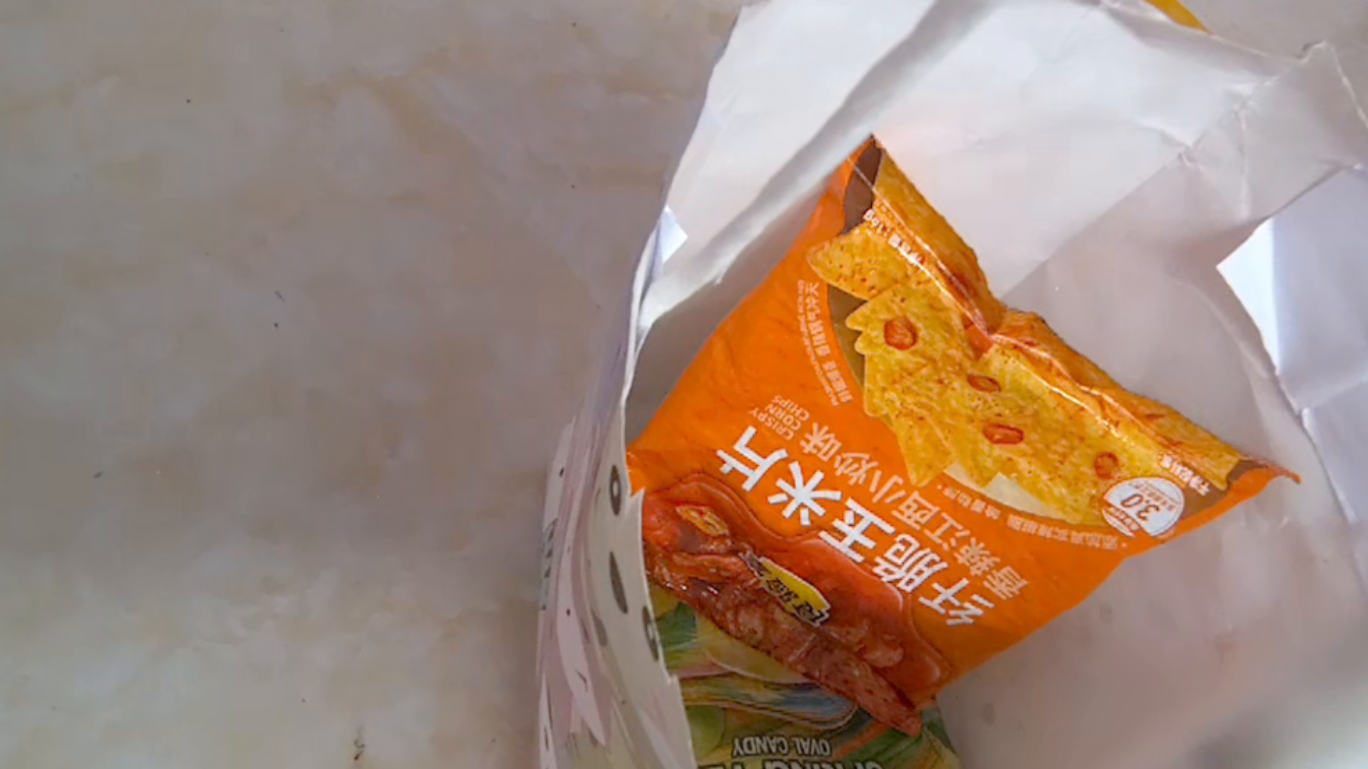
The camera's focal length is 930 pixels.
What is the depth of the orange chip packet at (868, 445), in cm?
25.4
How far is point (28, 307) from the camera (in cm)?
33.9
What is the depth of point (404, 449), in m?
0.37
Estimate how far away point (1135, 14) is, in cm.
17.2
